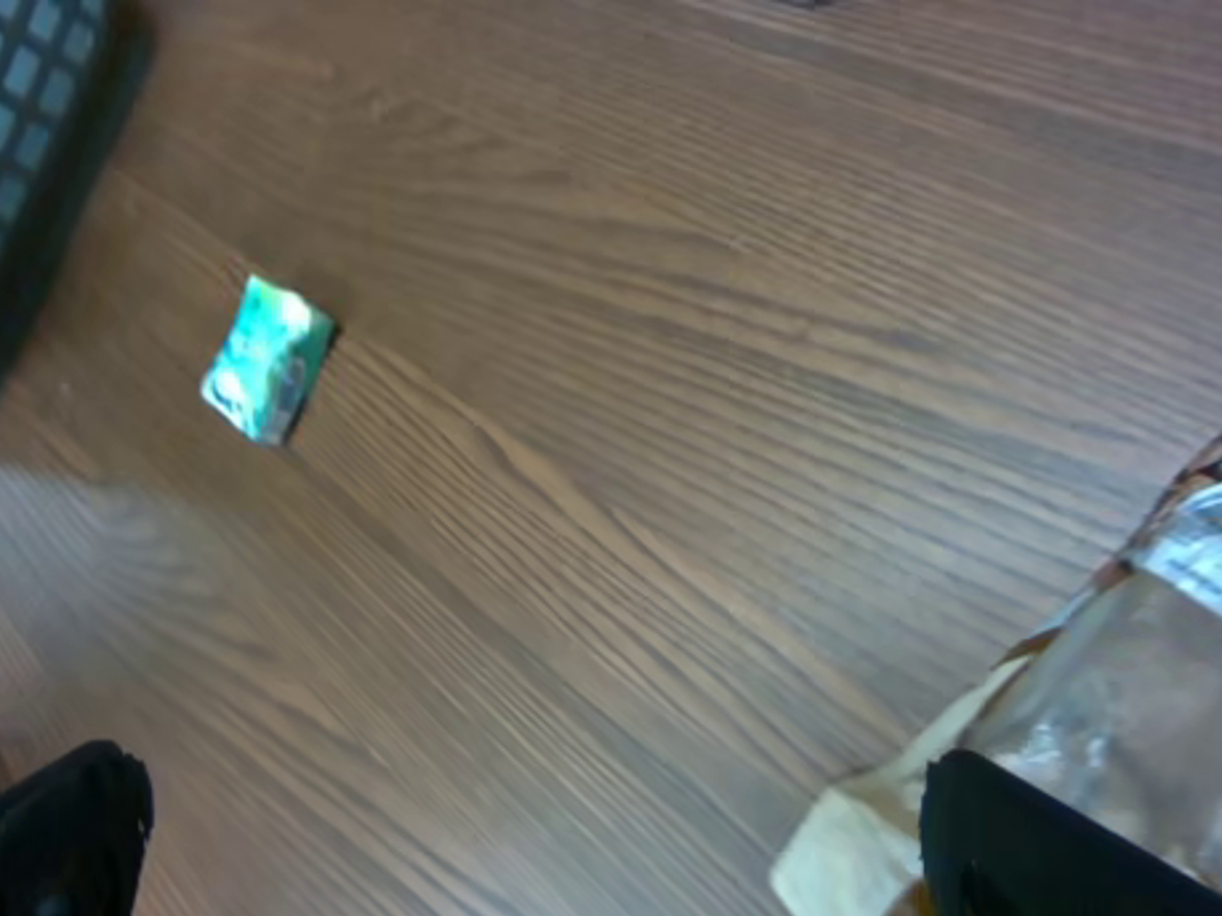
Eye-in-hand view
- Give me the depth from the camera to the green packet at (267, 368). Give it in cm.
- Estimated at 44 cm.
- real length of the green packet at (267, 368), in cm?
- Best guess, 7 cm.
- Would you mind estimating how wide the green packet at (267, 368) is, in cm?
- About 5 cm across.
